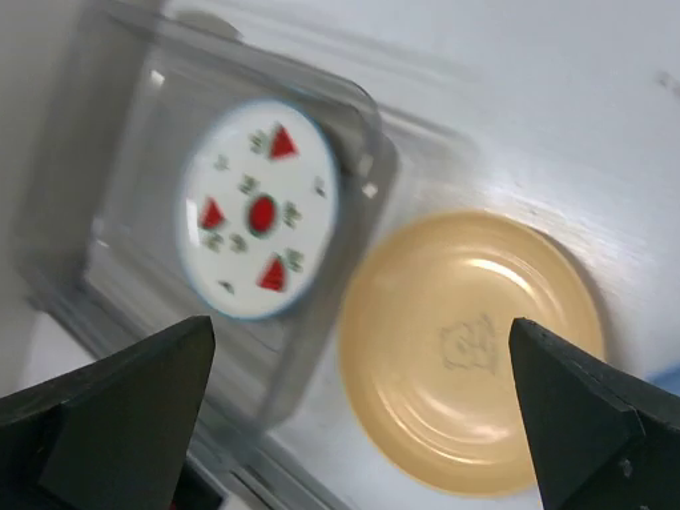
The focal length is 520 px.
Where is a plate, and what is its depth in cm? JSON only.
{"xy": [434, 302], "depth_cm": 40.4}
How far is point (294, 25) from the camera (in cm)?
49.8
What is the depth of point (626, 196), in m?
0.337
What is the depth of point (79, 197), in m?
0.636
